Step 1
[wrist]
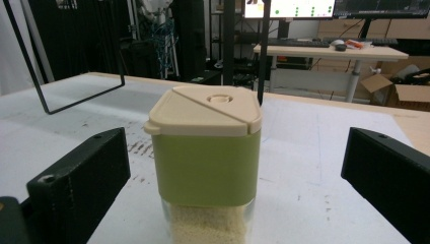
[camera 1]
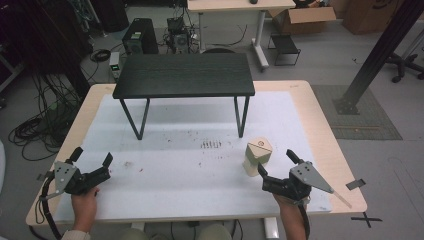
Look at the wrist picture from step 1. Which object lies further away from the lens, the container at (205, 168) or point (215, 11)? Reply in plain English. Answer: The more distant is point (215, 11).
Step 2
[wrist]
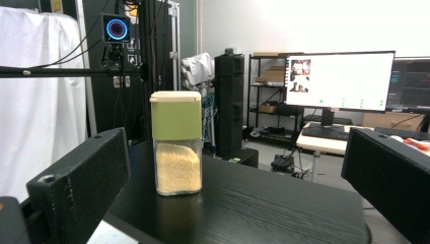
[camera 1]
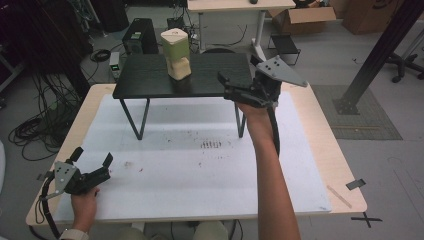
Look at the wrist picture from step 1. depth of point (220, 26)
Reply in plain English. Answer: Roughly 339 cm from the viewpoint.
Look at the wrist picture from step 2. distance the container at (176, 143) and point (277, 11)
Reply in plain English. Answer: Around 323 cm.
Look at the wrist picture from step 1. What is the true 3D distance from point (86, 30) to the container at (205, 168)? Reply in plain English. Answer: 226 cm or so.
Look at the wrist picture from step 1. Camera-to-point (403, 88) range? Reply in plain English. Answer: 170 cm or so.
